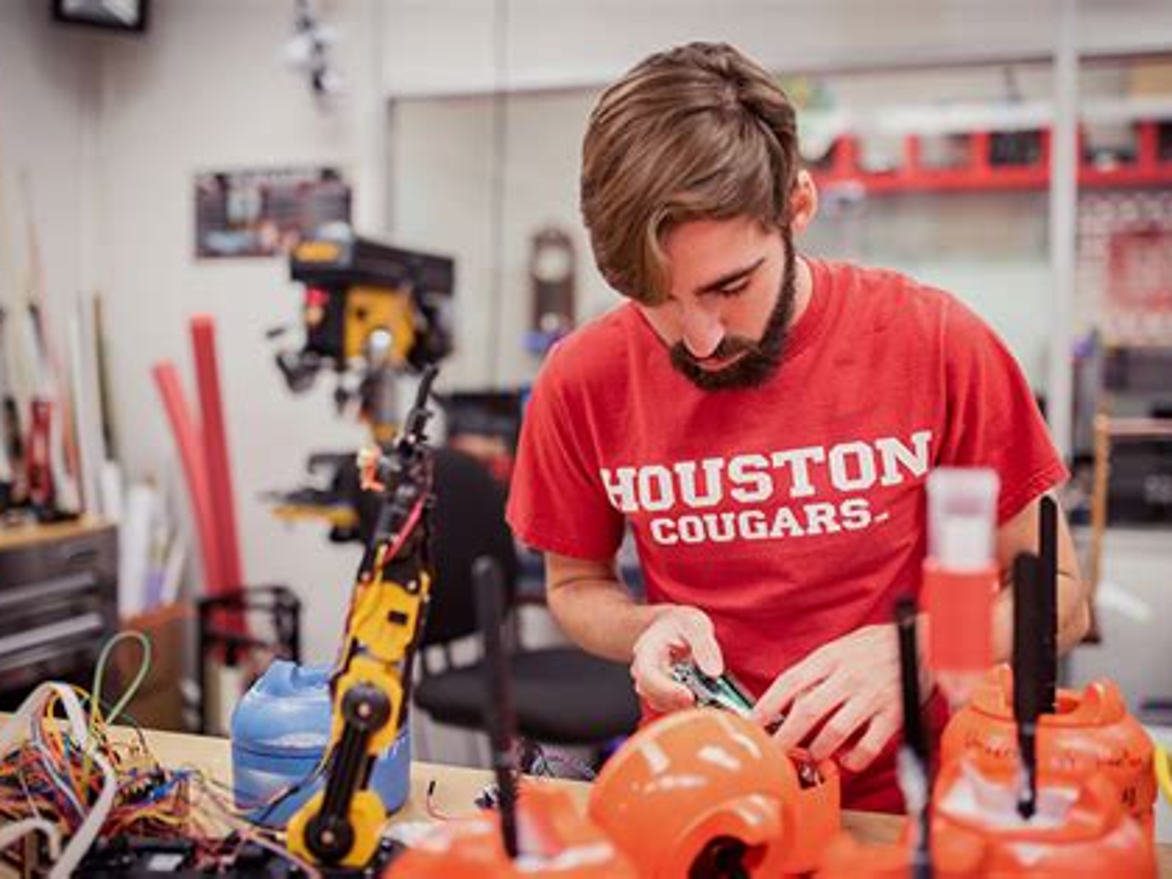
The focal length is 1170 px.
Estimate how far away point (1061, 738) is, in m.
0.80
